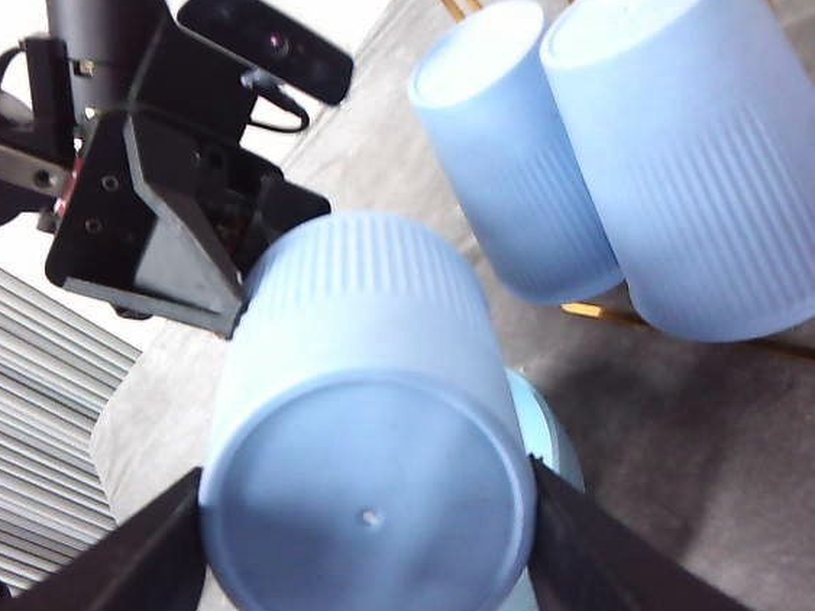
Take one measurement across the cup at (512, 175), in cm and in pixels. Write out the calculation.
True size ≈ 12.3 cm
Edges: (466, 19), (550, 302)
Apparent size = √((550 − 466)² + (302 − 19)²) = 295 px
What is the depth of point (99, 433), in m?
0.759
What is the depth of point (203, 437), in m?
0.561
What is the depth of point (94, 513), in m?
1.168
